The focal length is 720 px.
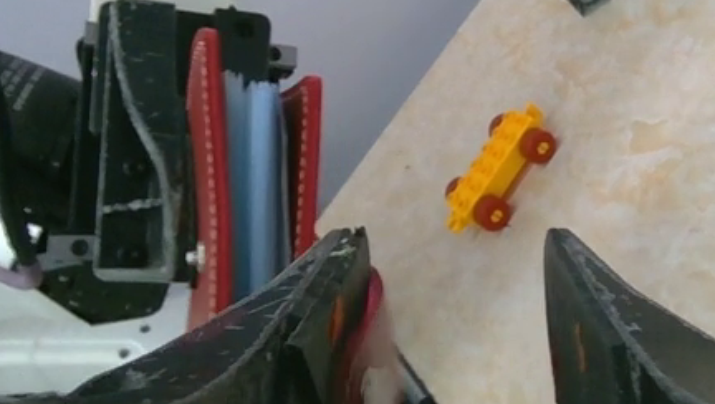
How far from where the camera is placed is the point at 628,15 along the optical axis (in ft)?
1.829

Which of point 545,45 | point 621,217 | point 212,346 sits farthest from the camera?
point 545,45

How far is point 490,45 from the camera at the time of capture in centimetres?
69.8

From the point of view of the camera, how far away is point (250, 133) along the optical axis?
164 mm

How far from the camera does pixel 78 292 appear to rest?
1.317 ft

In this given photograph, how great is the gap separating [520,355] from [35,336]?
308 millimetres

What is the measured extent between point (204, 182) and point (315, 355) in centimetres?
7.3

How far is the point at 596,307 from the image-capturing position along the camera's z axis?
0.097m

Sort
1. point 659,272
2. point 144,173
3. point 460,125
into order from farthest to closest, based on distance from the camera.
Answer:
point 460,125
point 659,272
point 144,173

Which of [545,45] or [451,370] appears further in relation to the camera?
[545,45]

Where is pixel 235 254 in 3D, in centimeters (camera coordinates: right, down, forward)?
(-2.5, 1.1, 15.7)

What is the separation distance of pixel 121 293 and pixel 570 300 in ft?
1.056

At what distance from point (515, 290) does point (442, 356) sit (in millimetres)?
76

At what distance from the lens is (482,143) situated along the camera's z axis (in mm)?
631

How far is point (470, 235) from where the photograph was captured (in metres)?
0.581

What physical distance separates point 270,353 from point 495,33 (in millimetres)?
657

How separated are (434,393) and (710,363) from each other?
47.1 cm

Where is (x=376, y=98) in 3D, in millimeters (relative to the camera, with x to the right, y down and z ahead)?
(24, -119, 826)

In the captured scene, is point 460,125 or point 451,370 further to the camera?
point 460,125

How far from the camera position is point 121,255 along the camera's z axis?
25.1 cm

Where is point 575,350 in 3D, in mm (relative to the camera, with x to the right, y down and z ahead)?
(35, 24, 112)

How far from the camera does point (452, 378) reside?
0.524 m

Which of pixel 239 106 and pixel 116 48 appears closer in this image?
pixel 239 106
